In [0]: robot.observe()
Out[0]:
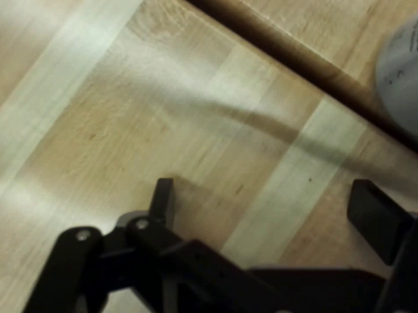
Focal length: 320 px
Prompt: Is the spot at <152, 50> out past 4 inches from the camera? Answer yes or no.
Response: Yes.

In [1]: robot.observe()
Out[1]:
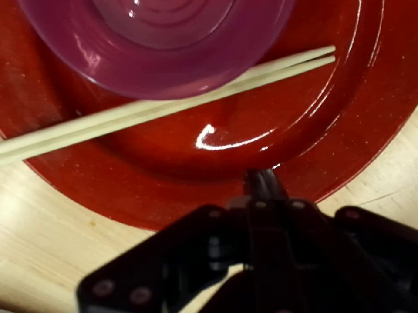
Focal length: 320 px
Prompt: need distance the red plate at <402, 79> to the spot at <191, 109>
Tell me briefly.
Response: ~4.8 inches

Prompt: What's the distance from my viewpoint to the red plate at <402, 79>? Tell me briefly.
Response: Maybe 7.2 inches.

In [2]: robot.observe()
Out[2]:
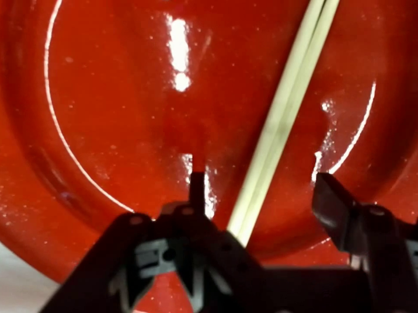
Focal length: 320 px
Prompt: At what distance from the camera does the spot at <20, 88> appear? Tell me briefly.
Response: The camera is 5.5 inches from the spot at <20, 88>.

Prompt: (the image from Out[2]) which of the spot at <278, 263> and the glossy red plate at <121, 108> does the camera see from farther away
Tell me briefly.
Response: The spot at <278, 263> is the farther one.

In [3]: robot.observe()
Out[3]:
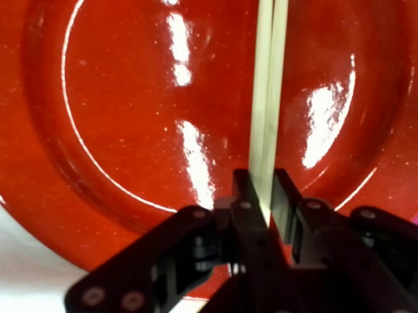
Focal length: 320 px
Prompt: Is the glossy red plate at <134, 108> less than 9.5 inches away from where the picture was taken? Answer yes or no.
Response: Yes.

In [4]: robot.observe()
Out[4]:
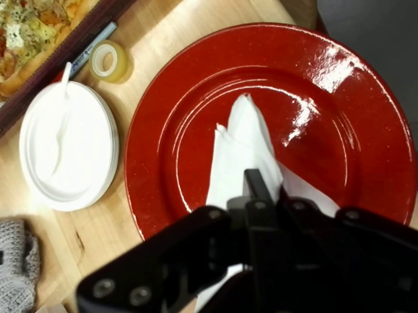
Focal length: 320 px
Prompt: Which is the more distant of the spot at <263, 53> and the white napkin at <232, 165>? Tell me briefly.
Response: The spot at <263, 53> lies farther out.

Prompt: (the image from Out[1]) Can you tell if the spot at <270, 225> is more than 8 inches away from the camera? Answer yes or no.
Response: No.

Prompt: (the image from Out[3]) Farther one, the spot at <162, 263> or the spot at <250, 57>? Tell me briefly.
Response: It's the spot at <250, 57>.

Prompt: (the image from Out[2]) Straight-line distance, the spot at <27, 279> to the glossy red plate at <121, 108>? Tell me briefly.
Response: Approximately 4.1 inches.

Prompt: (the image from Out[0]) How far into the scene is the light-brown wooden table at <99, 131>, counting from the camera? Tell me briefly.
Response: Somewhere near 6.5 inches.

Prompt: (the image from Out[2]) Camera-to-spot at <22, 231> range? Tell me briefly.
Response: Depth: 6.2 inches.

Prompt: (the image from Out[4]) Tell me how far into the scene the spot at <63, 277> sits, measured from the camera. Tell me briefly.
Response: I'd estimate 16.3 inches.

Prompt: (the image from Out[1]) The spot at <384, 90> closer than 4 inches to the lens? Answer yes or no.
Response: No.

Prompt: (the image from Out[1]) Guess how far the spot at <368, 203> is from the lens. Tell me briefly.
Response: I'd say 9.9 inches.

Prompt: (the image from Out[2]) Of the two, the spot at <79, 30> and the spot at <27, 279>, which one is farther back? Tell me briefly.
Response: Looks like the spot at <27, 279>.

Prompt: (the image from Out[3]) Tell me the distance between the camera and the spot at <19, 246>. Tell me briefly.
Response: Estimated at 7.1 inches.

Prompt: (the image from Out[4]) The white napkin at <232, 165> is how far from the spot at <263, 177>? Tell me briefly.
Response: Around 1.2 inches, point to point.

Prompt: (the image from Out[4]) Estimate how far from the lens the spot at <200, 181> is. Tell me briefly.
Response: Close to 12.7 inches.

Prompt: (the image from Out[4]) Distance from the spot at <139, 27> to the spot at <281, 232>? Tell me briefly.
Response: It comes to 12.5 inches.

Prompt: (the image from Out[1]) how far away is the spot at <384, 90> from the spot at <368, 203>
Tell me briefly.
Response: approx 4.0 inches

